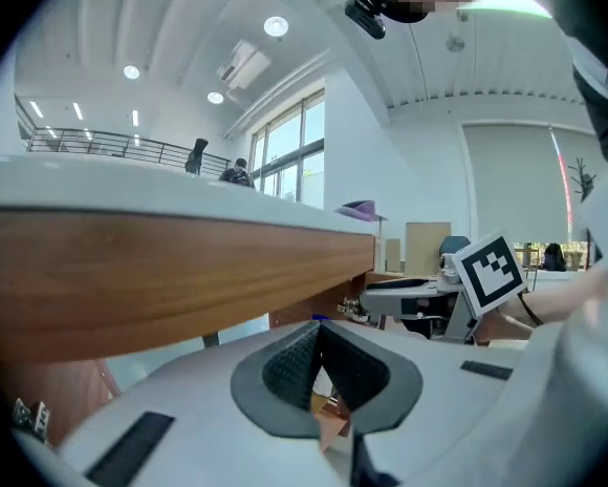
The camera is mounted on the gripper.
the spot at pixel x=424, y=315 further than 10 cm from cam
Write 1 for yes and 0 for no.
1
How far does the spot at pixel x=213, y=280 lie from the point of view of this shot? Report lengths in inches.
3.6 in
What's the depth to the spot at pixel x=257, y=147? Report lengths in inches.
198.6 in
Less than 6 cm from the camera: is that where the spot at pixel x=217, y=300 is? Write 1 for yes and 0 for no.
0
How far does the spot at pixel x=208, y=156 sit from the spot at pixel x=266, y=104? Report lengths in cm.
284.9 cm
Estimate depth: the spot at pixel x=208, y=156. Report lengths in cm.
506.0 cm
